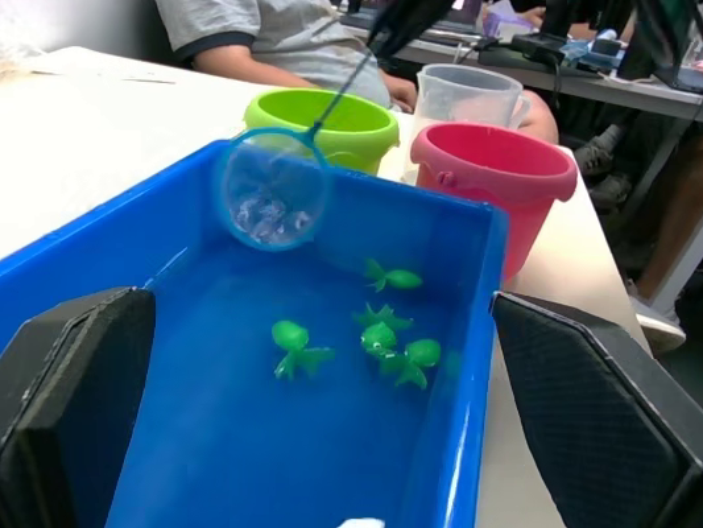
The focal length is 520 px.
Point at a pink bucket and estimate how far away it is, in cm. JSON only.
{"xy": [491, 152], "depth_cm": 42.0}
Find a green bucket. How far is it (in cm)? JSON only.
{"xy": [342, 143], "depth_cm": 34.3}
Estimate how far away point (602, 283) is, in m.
0.416
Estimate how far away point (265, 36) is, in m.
0.990
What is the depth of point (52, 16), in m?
0.740
